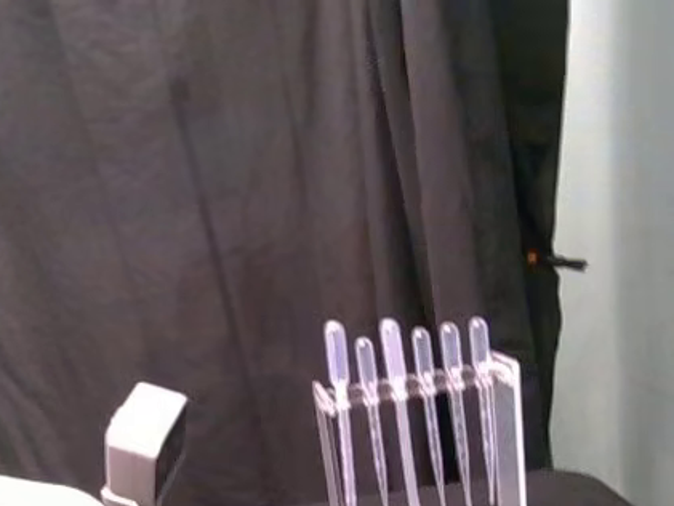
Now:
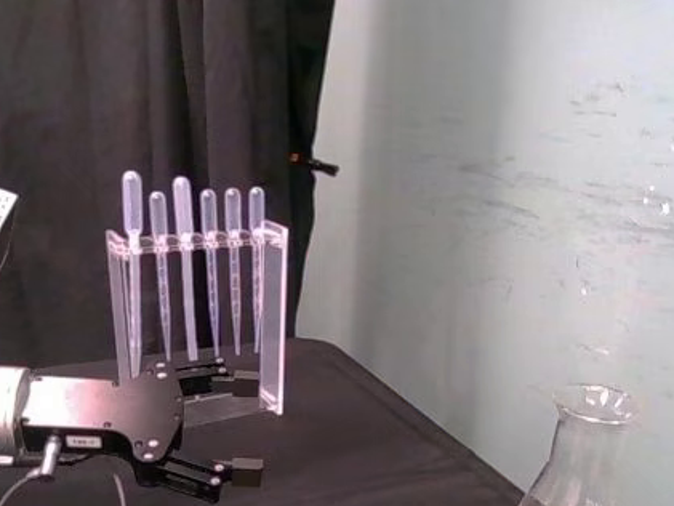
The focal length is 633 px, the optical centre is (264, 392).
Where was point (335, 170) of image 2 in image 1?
[582, 265]
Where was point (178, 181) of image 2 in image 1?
[386, 325]
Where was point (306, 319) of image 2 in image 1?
[563, 424]
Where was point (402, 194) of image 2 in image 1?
[673, 281]
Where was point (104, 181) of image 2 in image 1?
[330, 307]
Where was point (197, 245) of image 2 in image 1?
[412, 393]
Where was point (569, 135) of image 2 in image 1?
out of view
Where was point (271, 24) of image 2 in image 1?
[489, 132]
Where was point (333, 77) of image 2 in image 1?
[572, 163]
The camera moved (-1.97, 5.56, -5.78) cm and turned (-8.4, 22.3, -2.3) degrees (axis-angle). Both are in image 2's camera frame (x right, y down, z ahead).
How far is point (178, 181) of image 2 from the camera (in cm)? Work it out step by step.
In image 1: (386, 325)
Lens distortion: small
Without the rotation = (386, 325) rotated by (8.4, -22.3, 2.3) degrees = (141, 228)
Shift in y = 228 - 181 = 47 px
Pixels from centre = 228 - 392 = -164 px
Depth = (focal length * move down - pixels from centre * move ahead) / shift = (633 * 5.56 - (-164) * (-5.78)) / 47 = (3519.48 - 947.92) / 47 = 2571.56 / 47 = 54.7 cm
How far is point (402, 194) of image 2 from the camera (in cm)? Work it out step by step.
In image 1: (673, 281)
Lens distortion: small
Without the rotation = (673, 281) rotated by (8.4, -22.3, 2.3) degrees = (394, 216)
Shift in y = 216 - 194 = 22 px
Pixels from centre = 216 - 392 = -176 px
Depth = (focal length * move down - pixels from centre * move ahead) / shift = (633 * 5.56 - (-176) * (-5.78)) / 22 = (3519.48 - 1017.28) / 22 = 2502.2 / 22 = 113.7 cm
